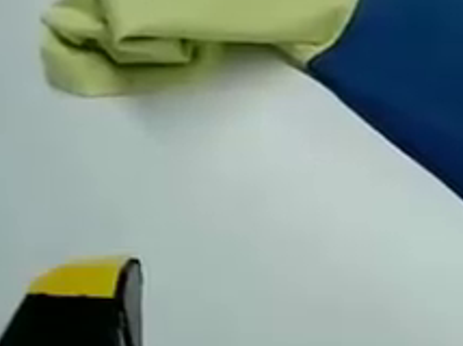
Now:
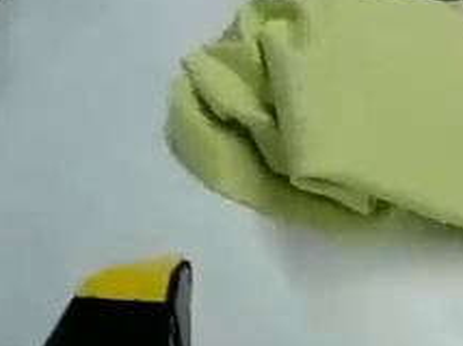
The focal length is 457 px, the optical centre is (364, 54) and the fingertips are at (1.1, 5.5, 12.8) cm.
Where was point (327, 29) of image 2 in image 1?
out of view
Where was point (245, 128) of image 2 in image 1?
[95, 42]
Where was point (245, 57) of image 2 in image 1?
out of view
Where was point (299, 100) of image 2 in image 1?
[121, 4]
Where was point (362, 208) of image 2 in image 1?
[182, 58]
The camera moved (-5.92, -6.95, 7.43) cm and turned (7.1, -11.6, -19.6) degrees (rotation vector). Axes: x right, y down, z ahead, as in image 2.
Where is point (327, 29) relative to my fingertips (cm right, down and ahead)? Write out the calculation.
In image 1: out of view, so can't triangulate
Depth by eye ≈ 27.2 cm
Right of the camera = (x - centre x) · depth / focal length = (327 - 364) · 27.2 / 457 = -2.2 cm
Down from the camera = (y - centre y) · depth / focal length = (29 - 54) · 27.2 / 457 = -1.5 cm
Offset = (right, down, depth) - fingertips = (-2.2, -1.5, 27.2) - (1.1, 5.5, 12.8) = (-3.3, -7.0, 14.4) cm
Would the fingertips close on that exact spot? no
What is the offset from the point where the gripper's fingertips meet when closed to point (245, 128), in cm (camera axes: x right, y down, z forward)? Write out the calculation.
In image 1: (95, 42)
Lens distortion: too large to triangulate
Depth by eye ≈ 25.6 cm
Right of the camera ≈ -6.9 cm
Down from the camera ≈ 4.3 cm
Offset = (right, down, depth) - fingertips = (-6.9, 4.3, 25.6) - (1.1, 5.5, 12.8) = (-8.0, -1.2, 12.8) cm
Would the fingertips close on that exact spot? no
